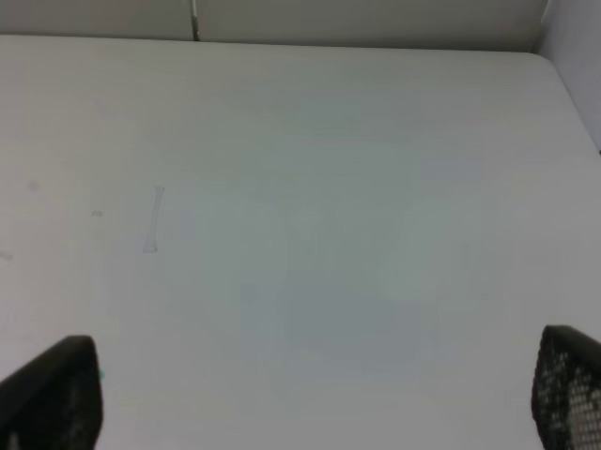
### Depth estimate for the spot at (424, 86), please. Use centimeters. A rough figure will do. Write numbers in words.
Sixty-three centimetres.

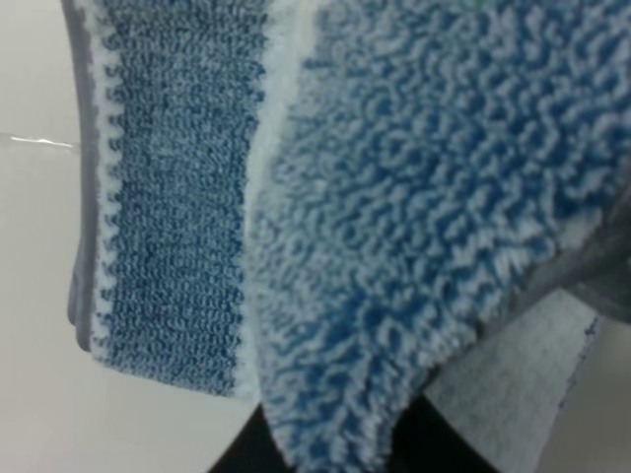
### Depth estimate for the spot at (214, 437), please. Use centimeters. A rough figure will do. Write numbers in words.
Twenty-five centimetres.

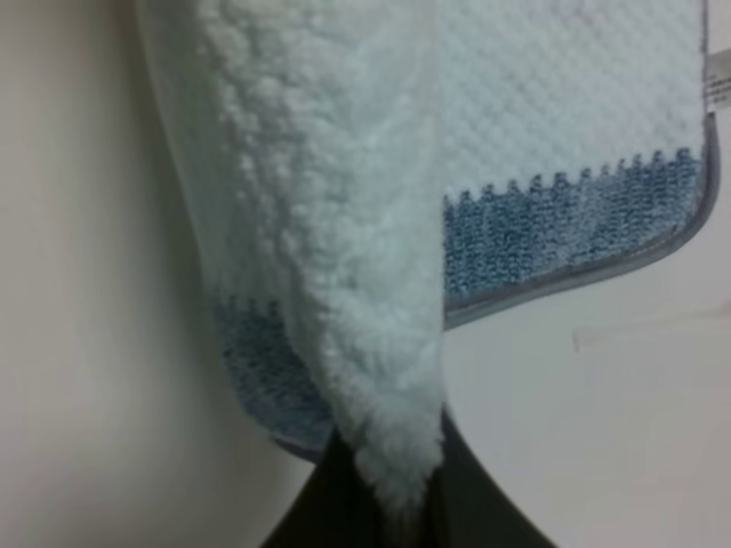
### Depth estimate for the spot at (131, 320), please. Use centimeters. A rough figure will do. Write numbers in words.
Twenty-three centimetres.

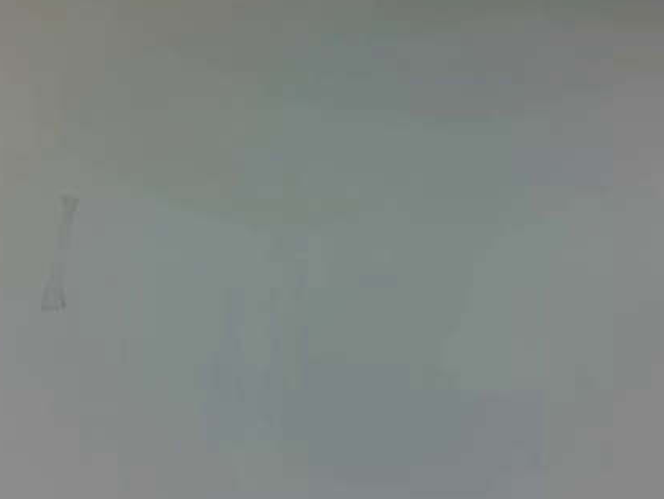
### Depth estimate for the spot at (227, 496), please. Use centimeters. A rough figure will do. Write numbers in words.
Forty centimetres.

